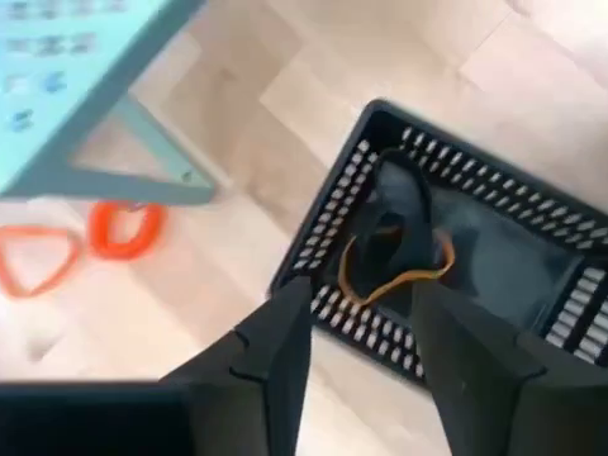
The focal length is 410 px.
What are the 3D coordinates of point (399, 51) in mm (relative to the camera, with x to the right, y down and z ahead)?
(58, -106, 243)

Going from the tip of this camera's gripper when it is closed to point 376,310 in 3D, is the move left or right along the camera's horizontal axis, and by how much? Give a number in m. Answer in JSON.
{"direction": "right", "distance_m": 0.026}

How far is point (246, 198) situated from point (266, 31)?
0.348ft

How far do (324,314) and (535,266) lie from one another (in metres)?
0.123

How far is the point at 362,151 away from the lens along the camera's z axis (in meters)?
0.212

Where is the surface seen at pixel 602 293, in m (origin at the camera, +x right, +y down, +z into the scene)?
(0.150, 0.033, 0.197)

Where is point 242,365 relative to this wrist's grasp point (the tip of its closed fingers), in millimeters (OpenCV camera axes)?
(-26, 3, -46)

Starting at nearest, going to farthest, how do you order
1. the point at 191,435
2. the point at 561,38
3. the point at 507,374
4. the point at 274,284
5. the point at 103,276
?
the point at 191,435, the point at 507,374, the point at 274,284, the point at 561,38, the point at 103,276

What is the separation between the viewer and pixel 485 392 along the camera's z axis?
6.7 cm

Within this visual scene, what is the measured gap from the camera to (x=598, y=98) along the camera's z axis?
0.726 ft

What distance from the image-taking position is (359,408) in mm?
249

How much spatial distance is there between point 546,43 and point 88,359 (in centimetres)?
34.9

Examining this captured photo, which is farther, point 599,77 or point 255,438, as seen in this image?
point 599,77

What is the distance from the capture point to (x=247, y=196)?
0.263m

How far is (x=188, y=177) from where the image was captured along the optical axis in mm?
268

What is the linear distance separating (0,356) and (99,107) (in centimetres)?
25.3

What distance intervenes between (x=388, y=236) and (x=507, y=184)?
73 mm

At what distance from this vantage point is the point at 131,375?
278 mm

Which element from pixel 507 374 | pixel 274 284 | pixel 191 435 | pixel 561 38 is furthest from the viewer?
pixel 561 38

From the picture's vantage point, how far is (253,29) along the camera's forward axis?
261 mm

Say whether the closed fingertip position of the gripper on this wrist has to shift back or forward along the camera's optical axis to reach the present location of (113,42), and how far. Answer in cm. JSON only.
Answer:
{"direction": "forward", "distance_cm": 1.9}

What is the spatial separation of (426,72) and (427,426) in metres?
0.211

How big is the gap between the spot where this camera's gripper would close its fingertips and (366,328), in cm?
11.6

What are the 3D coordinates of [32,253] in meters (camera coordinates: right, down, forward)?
(-0.186, 0.018, 0.292)

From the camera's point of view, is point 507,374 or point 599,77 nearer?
point 507,374

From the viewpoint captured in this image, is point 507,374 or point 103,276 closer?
point 507,374

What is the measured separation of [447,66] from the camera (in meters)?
0.238
